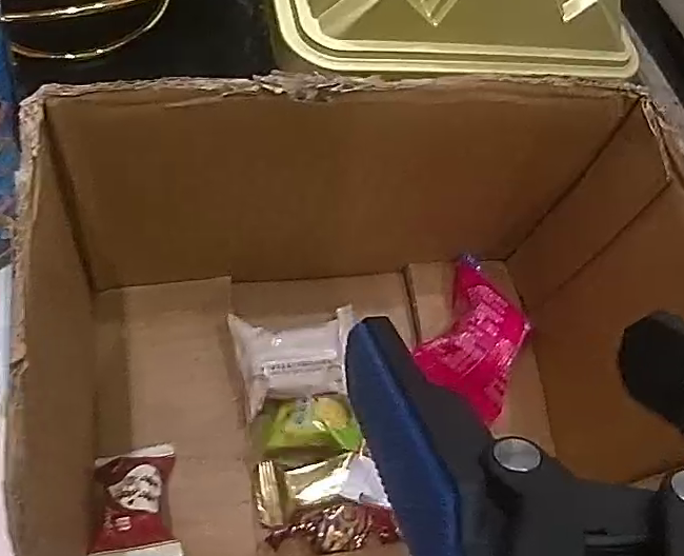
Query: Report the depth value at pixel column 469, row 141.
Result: Approx. 0.243 meters.
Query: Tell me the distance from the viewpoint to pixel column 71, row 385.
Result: Approx. 0.214 meters.
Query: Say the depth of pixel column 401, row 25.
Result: Approx. 0.277 meters.
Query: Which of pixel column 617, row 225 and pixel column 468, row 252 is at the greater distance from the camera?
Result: Pixel column 468, row 252.
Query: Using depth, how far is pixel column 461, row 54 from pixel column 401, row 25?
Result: Approx. 0.032 meters.
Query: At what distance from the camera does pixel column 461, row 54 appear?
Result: Approx. 0.286 meters.
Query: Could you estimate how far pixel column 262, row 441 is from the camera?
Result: Approx. 0.286 meters.
